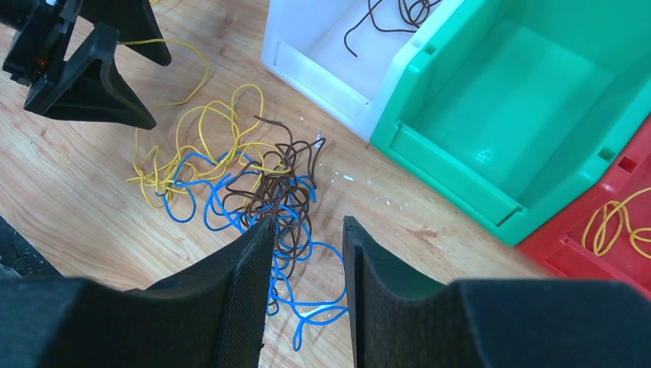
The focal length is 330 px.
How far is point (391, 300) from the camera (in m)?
0.054
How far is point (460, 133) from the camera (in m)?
0.267
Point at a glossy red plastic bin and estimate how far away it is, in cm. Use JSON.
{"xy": [552, 248], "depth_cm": 19.6}
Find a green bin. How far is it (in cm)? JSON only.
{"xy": [518, 106], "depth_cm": 26.4}
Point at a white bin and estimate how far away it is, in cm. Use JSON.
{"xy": [310, 42], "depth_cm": 30.3}
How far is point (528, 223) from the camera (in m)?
0.199
